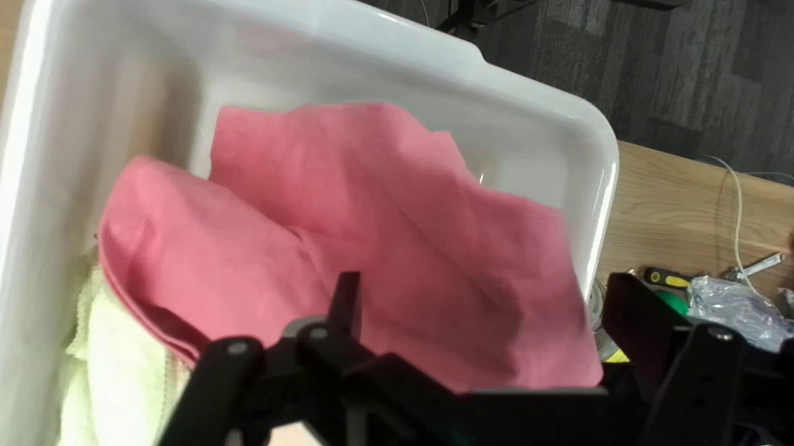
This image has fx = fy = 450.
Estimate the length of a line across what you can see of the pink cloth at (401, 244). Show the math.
Actual size ≈ 18.3 cm
Endpoints: (104, 212), (571, 263)
Size in the image = √((571 - 104)² + (263 - 212)²) = 470 px
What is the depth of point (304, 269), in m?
0.195
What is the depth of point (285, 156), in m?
0.249
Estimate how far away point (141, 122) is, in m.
0.239
